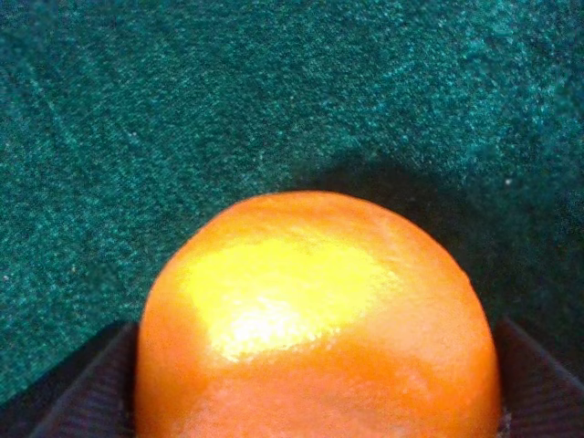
Compare the depth of the surface at <466, 49> and the orange seen at <310, 310>. Which is farther?
[A] the orange seen at <310, 310> [B] the surface at <466, 49>
[B]
Estimate how far from the lens the surface at <190, 316> is.
[A] 140 mm [B] 98 mm
[B]
What's the range from the camera to the surface at <18, 345>?
[A] 153 mm [B] 313 mm
[A]
From the camera, how far is the surface at <62, 61>?
[A] 101 mm [B] 149 mm
[B]
At what distance from the camera does the surface at <265, 328> appear?
[A] 203 mm [B] 93 mm [C] 441 mm
[B]
What is the distance between the camera and the surface at <71, 295>?
[A] 151 mm [B] 320 mm
[A]
What's the distance to the surface at <371, 86> from the camera position?
[A] 312 mm [B] 143 mm [C] 65 mm
[B]
How far would I have to move to get from the surface at <62, 61> to the orange seen at <310, 310> in a straight line?
[A] 49 mm [B] 103 mm
[B]
